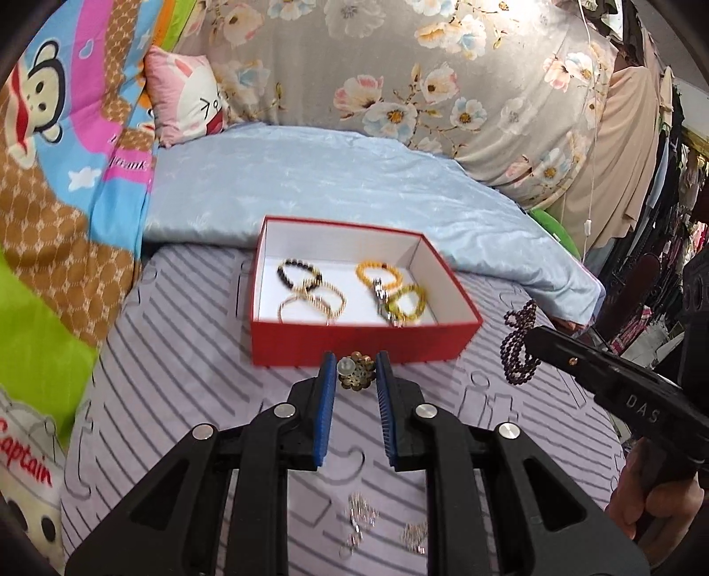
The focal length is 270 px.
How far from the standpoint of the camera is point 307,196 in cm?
47.1

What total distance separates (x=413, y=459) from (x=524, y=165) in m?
1.364

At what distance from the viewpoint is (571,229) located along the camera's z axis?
3.467 ft

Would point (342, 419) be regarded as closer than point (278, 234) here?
Yes

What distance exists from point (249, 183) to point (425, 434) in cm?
50.9

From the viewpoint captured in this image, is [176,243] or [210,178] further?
[210,178]

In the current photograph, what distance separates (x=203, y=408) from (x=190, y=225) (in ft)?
0.831

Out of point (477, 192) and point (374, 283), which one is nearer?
point (374, 283)

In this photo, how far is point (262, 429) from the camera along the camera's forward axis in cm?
6.9

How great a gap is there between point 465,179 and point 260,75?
36.99 inches

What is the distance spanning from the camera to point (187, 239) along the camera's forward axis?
1.073 feet

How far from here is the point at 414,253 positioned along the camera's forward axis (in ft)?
1.359

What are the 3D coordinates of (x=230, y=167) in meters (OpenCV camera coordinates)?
(-0.273, -0.264, 0.511)

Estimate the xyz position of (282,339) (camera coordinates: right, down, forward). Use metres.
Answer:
(-0.059, 0.042, 0.216)

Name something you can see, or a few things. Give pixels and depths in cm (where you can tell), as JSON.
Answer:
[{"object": "small brooch", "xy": [356, 376], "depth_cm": 12.6}, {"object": "pink pillow", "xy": [186, 97], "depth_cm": 54.4}, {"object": "pale blue quilt", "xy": [332, 181], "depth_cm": 56.5}, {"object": "striped sheet", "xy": [177, 381], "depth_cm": 19.5}, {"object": "black bead bracelet", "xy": [297, 271]}, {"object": "floral cushion", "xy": [399, 66], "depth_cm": 77.7}]

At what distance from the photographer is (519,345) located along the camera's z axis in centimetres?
15.2

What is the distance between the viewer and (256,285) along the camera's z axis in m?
0.243

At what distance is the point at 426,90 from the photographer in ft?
2.810
